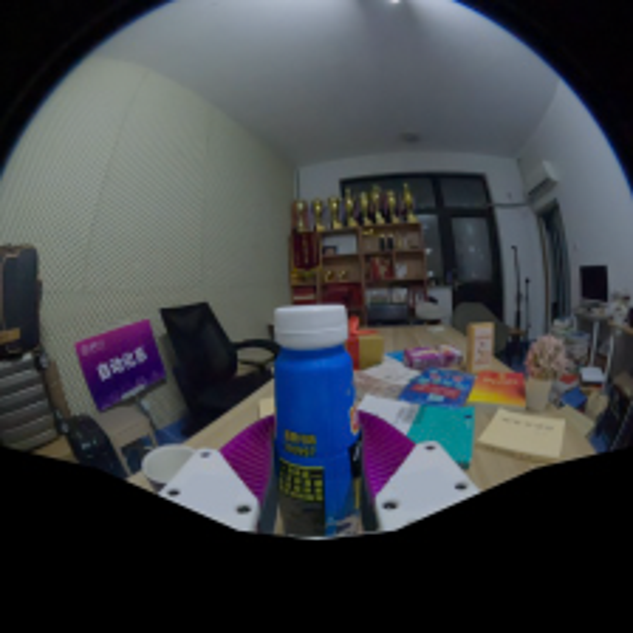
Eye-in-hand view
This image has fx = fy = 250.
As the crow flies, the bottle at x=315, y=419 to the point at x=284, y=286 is 10.5 ft.
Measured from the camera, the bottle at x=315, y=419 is 0.3 ft away.
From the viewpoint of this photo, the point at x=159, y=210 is 4.4 ft away.
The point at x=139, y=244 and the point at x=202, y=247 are 2.0 ft apart.
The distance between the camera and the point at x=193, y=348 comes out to 4.3 ft.
